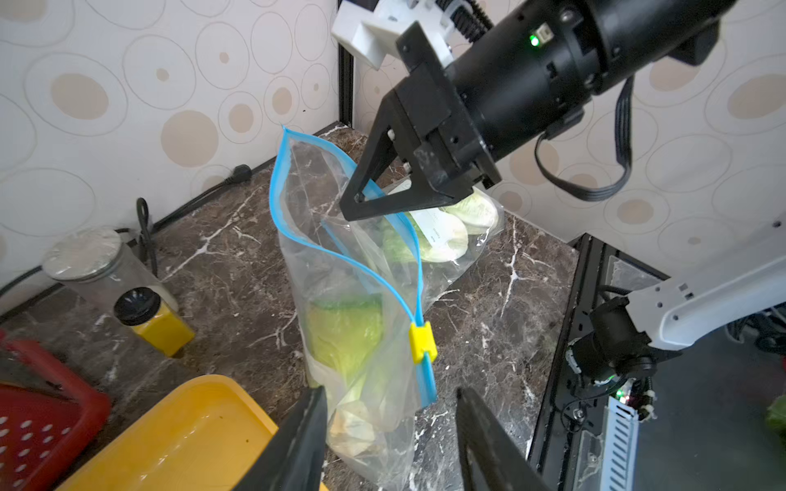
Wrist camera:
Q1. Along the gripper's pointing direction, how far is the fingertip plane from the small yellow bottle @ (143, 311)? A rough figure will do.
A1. 20cm

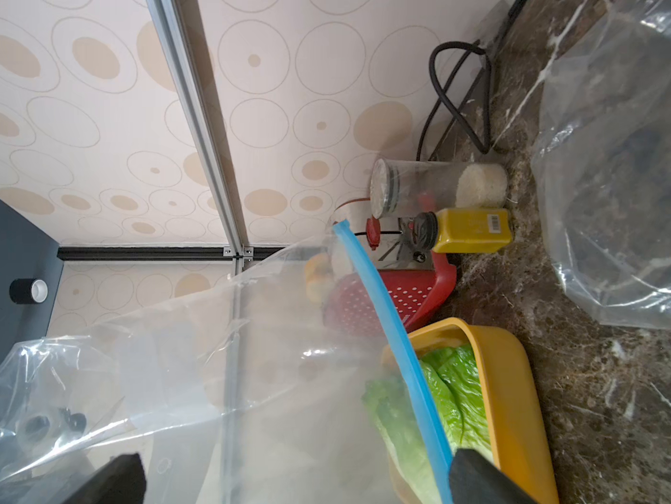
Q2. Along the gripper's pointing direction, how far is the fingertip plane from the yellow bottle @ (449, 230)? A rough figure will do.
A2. 30cm

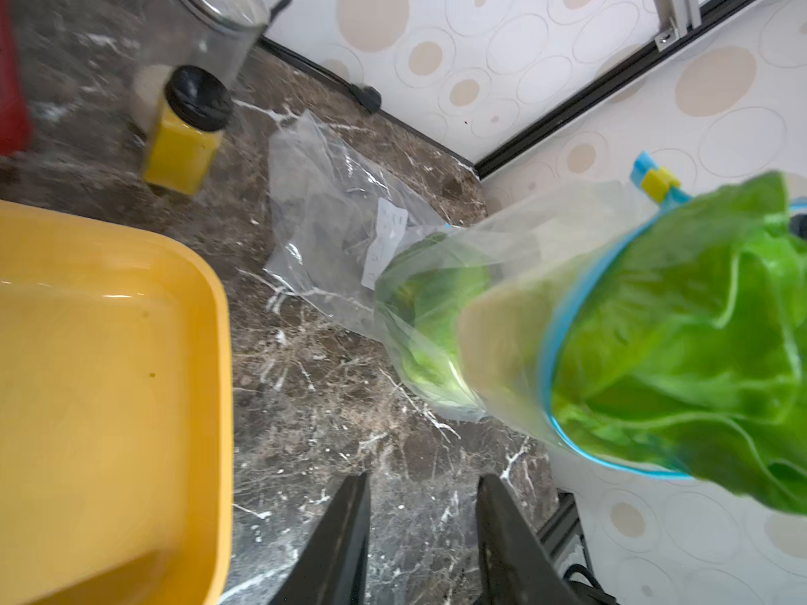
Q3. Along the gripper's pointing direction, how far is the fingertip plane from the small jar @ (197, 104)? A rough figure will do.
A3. 22cm

